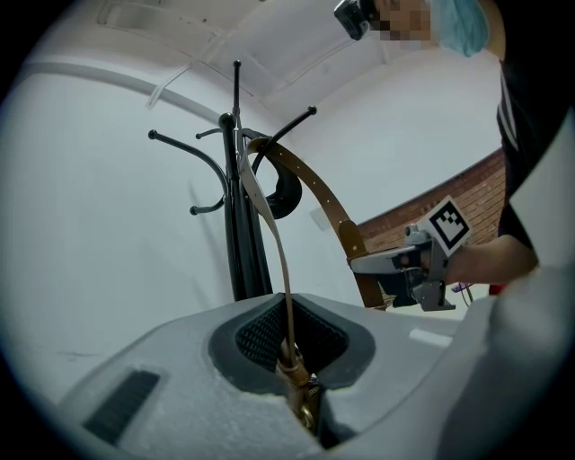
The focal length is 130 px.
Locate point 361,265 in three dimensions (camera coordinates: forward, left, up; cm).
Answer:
(19.9, -11.9, -5.9)

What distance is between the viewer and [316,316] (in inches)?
2.92

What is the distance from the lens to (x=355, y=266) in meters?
0.21

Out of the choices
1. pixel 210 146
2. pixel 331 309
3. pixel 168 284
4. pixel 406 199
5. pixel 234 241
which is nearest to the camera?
pixel 331 309

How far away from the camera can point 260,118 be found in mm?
1129

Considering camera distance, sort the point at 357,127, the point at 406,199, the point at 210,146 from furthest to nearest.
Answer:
1. the point at 357,127
2. the point at 406,199
3. the point at 210,146

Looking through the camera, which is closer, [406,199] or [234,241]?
[234,241]

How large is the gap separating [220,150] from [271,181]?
1.249ft

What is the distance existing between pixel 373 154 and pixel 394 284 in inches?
52.31

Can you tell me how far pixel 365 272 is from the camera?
195 millimetres

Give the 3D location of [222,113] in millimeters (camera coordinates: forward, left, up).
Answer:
(667, 419, 744)

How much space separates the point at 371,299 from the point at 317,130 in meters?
1.85

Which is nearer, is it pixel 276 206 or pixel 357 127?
pixel 276 206

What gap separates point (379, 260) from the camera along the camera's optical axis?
0.18 metres

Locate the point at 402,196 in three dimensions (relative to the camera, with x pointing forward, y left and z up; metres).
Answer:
(0.893, -0.938, 0.266)

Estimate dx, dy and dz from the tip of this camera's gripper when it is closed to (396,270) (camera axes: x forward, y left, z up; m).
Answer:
(0.054, -0.152, -0.008)

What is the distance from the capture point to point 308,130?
60.21 inches

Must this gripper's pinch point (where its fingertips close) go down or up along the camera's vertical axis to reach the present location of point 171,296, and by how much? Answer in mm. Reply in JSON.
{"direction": "down", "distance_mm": 129}

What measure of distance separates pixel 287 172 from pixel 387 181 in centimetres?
110.2

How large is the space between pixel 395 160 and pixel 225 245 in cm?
143.3

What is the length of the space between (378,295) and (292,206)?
0.27m

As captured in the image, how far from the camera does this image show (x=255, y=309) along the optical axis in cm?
7.8

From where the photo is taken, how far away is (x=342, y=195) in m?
1.19

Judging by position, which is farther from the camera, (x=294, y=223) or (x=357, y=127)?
(x=357, y=127)

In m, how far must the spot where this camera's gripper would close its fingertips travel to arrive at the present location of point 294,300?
0.01

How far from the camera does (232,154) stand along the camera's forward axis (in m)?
0.16

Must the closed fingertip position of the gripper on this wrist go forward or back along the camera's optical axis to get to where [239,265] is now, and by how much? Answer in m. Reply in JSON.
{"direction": "forward", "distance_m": 0.075}
